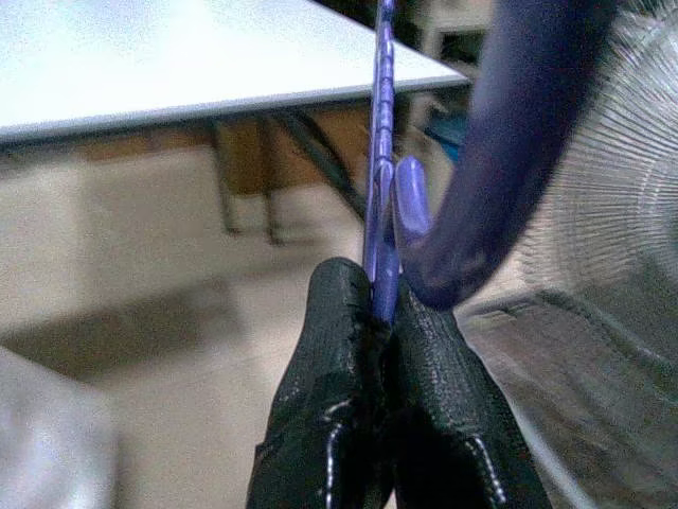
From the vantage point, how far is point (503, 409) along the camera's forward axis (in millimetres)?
61

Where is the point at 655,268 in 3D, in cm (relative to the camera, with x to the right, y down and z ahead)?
(23.7, 1.4, 32.0)

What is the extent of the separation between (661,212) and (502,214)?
335 mm

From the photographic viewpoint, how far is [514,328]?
57.2cm

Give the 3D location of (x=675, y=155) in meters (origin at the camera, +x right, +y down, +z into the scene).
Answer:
(0.233, -0.066, 0.296)

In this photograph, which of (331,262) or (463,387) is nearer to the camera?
(463,387)

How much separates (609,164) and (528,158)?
1.128ft

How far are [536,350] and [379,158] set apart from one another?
20.51 inches

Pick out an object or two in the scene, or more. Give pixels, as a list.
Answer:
- purple hanger (384, 158)

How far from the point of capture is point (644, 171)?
12.46 inches

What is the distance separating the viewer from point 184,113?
435mm

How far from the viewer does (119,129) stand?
0.408 metres

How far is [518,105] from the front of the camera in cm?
4.7

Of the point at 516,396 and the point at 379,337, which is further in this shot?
the point at 516,396

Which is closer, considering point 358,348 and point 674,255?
point 358,348

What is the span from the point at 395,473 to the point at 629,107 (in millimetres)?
351

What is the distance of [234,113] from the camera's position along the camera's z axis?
443 mm

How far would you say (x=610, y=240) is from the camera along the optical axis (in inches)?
13.46
